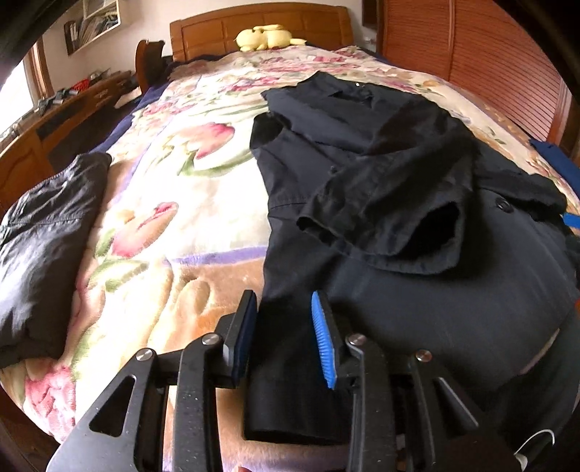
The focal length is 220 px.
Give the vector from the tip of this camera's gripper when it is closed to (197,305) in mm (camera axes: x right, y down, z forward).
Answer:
(-56, 5, 0)

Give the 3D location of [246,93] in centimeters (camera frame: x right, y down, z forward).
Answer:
(-9.8, -37.7, 46.6)

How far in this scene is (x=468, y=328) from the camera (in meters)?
0.093

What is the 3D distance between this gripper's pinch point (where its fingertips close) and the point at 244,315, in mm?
41

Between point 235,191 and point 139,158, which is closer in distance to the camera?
point 235,191

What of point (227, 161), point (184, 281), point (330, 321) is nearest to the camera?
point (330, 321)

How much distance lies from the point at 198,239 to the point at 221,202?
0.047 m

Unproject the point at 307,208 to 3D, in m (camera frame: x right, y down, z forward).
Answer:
(0.015, -0.023, 0.141)

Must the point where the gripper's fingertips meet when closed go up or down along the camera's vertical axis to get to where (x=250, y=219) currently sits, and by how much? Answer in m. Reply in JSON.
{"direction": "up", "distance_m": 0.056}

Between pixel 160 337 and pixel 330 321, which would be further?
pixel 160 337

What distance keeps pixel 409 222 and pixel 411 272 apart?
0.099 feet

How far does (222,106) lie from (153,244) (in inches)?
15.19

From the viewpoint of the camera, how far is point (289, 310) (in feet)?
0.400

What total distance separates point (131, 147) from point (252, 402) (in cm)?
48.0

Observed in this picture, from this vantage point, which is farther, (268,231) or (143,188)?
(143,188)

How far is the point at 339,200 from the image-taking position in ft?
0.456

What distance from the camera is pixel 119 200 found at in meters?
0.231

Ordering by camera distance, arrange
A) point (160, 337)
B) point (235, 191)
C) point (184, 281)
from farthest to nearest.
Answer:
point (235, 191) > point (184, 281) > point (160, 337)

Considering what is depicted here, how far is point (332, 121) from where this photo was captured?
0.741 feet

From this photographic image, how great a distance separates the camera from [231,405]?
0.087 m

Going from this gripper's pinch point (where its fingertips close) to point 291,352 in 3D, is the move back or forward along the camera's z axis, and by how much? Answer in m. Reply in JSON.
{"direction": "back", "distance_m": 0.026}

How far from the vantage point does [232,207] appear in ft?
0.647

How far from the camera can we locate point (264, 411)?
83 mm

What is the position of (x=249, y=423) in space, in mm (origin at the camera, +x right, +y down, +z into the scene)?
(-17, 84, 79)

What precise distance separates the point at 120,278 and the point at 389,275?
0.205 m

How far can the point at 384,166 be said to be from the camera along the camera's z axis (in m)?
0.144

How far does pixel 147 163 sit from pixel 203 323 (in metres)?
0.284
